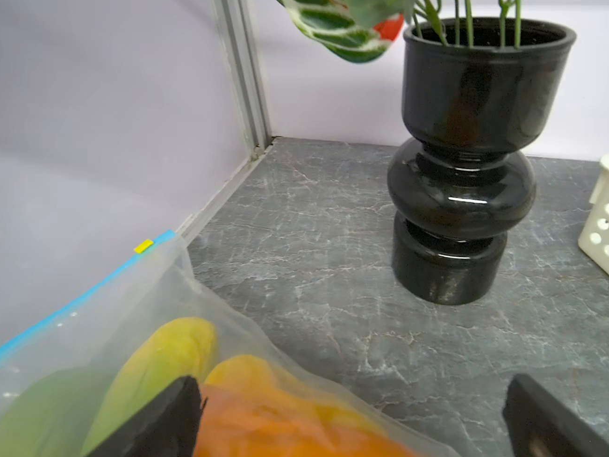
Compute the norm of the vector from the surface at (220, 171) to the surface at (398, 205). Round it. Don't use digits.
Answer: thirty-two centimetres
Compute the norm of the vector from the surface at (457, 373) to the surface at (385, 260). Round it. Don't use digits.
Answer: eleven centimetres
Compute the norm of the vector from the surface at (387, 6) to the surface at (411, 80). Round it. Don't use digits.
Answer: six centimetres
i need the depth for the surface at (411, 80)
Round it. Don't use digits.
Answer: seventeen centimetres
